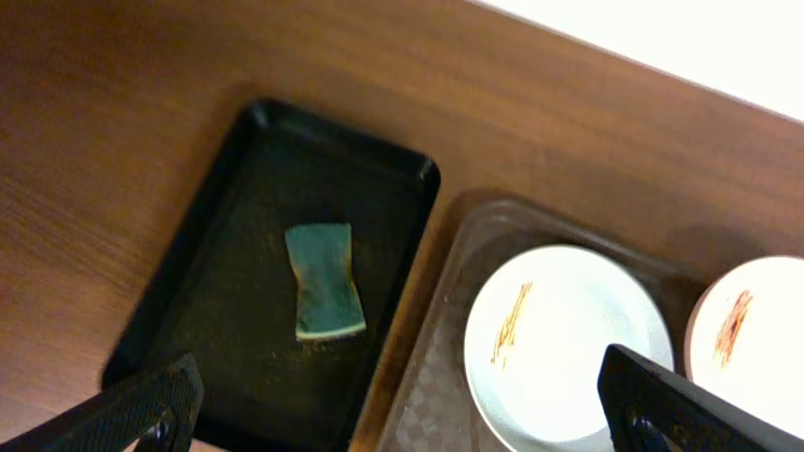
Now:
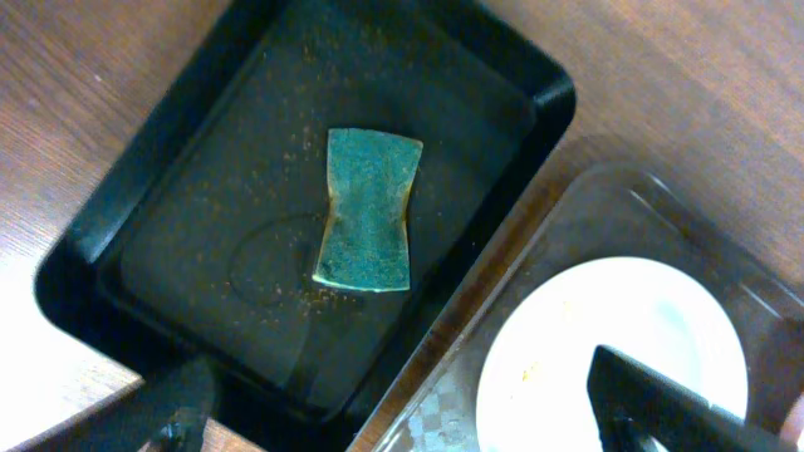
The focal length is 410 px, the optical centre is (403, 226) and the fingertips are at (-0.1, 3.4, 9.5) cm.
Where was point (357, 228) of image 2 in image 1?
[318, 290]
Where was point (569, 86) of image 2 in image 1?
[431, 164]
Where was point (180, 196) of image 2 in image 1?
[191, 304]
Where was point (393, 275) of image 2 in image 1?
[350, 316]
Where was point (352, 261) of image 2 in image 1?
[319, 314]
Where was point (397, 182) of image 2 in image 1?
[338, 253]
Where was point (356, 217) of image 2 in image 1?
[316, 284]
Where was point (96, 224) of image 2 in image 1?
[134, 338]
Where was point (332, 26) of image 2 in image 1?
[275, 166]
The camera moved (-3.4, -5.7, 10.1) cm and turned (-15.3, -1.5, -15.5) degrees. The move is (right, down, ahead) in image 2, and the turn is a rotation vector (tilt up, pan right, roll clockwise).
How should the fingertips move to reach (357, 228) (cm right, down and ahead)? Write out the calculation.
Same point in image 1: (318, 290)
Lens distortion: small
Corrected for the turn = (318, 290) rotated by (15.3, 1.5, 15.5) degrees = (330, 158)
Disparity in y = 158 − 228 = -70 px
Pixels from centre = 158 − 226 = -68 px
Depth = (focal length × move down − pixels from centre × move ahead) ÷ disparity = (410 × (-5.7) − (-68) × 10.1) ÷ (-70) = (-2337 − (-686.8)) ÷ (-70) = -1650.2 ÷ (-70) = 23.6 cm
Right of the camera = (x − centre x) × depth ÷ focal length = (357 − 403) × 23.6 ÷ 410 = -2.6 cm
Down from the camera = (y − centre y) × depth ÷ focal length = (228 − 226) × 23.6 ÷ 410 = 0.1 cm
From the fingertips = (right, down, depth) − fingertips = (-2.6, 0.1, 23.6) − (-0.1, 3.4, 9.5) = (-2.5, -3.3, 14.1) cm
Would the fingertips close on that exact spot? no
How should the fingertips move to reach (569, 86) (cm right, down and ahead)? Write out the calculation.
Same point in image 1: (431, 164)
Lens distortion: small
Corrected for the turn = (431, 164) rotated by (15.3, 1.5, 15.5) degrees = (477, 58)
Disparity in x = 477 − 569 = -92 px
Pixels from centre = 477 − 403 = 74 px
Depth = (focal length × move right − pixels from centre × move ahead) ÷ disparity = (410 × (-3.4) − 74 × 10.1) ÷ (-92) = (-1394 − 747.4) ÷ (-92) = -2141.4 ÷ (-92) = 23.3 cm
Right of the camera ≈ 9.5 cm
Down from the camera ≈ -8.1 cm
From the fingertips = (right, down, depth) − fingertips = (9.5, -8.1, 23.3) − (-0.1, 3.4, 9.5) = (9.6, -11.5, 13.8) cm
Would the fingertips close on that exact spot? no
